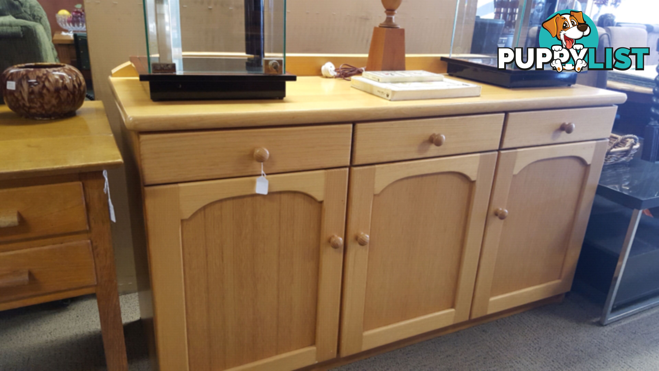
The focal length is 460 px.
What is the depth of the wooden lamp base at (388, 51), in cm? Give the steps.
Endpoints: (385, 27), (385, 70)
Real span ≈ 12.8 cm
Span in the image = 70 − 27 = 43 px
Distance from the camera = focal length × real span / span in the image = 460 × 12.8 / 43 = 136.9 cm
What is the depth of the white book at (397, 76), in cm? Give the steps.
Endpoints: (363, 77), (443, 75)
Real span ≈ 21.6 cm
Span in the image = √((443 − 363)² + (77 − 75)²) = 80 px
Distance from the camera = focal length × real span / span in the image = 460 × 21.6 / 80 = 124.2 cm
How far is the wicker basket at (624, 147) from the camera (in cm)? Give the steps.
Endpoints: (607, 149), (639, 149)
Real span ≈ 11.8 cm
Span in the image = 639 − 607 = 32 px
Distance from the camera = focal length × real span / span in the image = 460 × 11.8 / 32 = 169.6 cm
